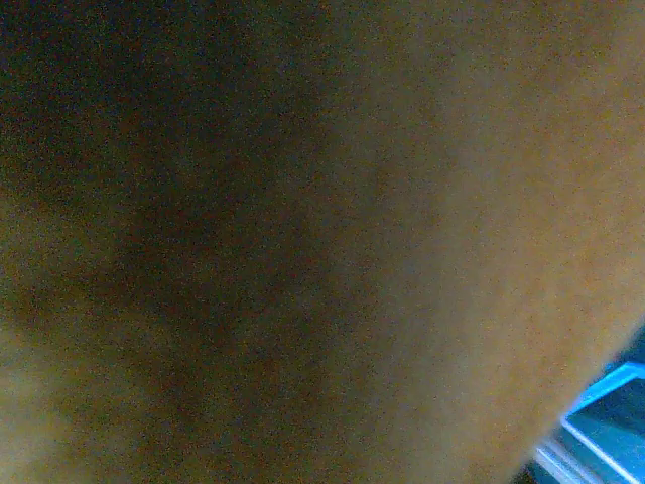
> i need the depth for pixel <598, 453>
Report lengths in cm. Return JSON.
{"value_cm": 59.7}
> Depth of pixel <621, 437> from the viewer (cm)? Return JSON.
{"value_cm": 54.5}
